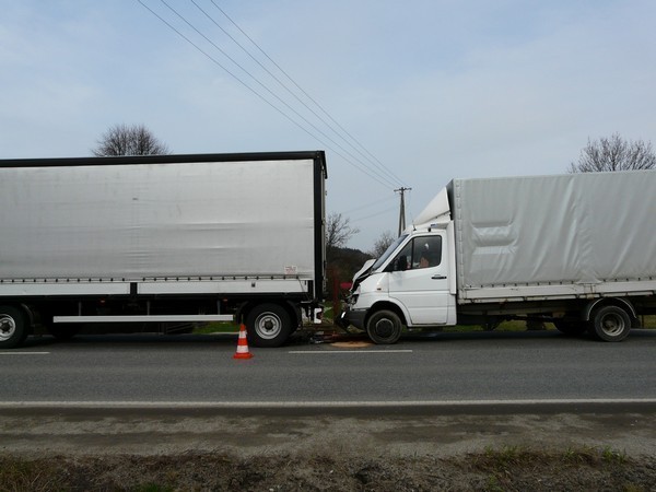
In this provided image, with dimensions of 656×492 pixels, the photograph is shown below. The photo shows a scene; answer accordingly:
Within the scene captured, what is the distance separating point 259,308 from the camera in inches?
446

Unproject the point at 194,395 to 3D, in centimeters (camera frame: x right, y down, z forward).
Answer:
(-176, 196, 694)

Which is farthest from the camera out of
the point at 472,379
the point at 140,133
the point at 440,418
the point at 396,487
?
the point at 140,133

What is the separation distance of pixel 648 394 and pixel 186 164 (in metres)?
9.22

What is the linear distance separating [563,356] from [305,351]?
4.82 m

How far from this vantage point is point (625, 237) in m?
10.9

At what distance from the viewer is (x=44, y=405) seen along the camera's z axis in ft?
21.0

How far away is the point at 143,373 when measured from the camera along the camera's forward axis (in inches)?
337

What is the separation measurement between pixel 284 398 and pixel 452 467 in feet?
9.88

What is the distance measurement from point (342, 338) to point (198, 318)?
333 cm

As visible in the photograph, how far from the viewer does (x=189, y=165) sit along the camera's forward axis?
11.3 meters

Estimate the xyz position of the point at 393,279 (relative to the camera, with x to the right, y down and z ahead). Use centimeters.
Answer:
(138, 71, 1123)

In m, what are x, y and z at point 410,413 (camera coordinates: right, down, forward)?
(0.89, 1.82, 5.73)

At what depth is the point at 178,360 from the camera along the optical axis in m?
9.87

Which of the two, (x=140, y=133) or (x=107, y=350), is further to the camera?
(x=140, y=133)

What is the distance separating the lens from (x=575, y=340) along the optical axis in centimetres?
1144

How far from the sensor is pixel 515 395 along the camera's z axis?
6.62m

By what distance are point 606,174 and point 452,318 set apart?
4.46 metres

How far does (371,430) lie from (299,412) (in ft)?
3.57

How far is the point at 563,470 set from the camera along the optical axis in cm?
400

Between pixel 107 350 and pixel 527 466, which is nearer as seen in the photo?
pixel 527 466

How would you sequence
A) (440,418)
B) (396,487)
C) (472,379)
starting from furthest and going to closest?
1. (472,379)
2. (440,418)
3. (396,487)
